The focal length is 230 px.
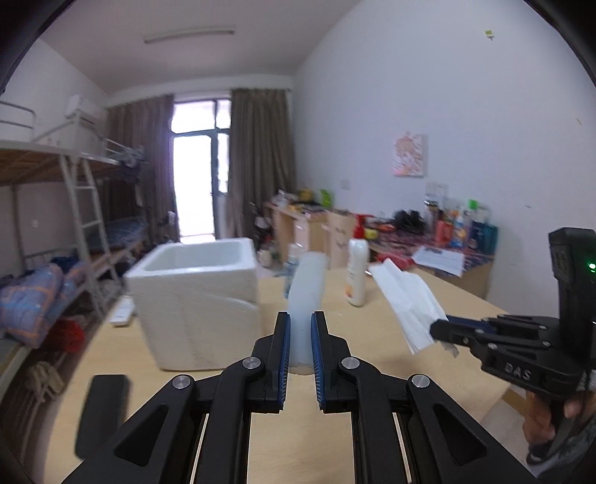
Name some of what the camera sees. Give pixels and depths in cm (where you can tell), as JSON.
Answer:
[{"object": "black slab", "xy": [102, 413]}, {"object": "white foam box", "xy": [197, 298], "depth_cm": 25.9}, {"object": "white pump bottle", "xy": [357, 277], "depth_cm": 47.3}, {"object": "folded white tissue", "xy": [408, 302], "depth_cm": 20.3}, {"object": "wooden table", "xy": [373, 335], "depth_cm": 38.5}]

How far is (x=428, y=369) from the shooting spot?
28.4cm

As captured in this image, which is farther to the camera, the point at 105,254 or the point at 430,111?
the point at 105,254

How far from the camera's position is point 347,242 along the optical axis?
116.2 centimetres

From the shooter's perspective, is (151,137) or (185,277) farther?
(151,137)

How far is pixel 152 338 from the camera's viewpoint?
0.258 metres

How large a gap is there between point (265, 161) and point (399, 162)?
2.503m

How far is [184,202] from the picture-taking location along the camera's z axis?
3.352 m

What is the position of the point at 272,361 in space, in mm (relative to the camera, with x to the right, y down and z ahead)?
(-11, 40, 83)

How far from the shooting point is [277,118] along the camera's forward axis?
3274 mm

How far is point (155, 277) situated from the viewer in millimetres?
237

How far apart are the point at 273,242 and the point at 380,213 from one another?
1.553 metres

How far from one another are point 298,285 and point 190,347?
22.7cm

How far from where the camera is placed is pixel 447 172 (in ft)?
3.533

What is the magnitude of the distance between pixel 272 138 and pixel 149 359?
3744 millimetres

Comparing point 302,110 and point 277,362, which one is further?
point 302,110

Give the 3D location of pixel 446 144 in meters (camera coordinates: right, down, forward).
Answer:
(0.867, -0.677, 1.029)

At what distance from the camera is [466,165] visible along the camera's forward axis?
3.073 ft
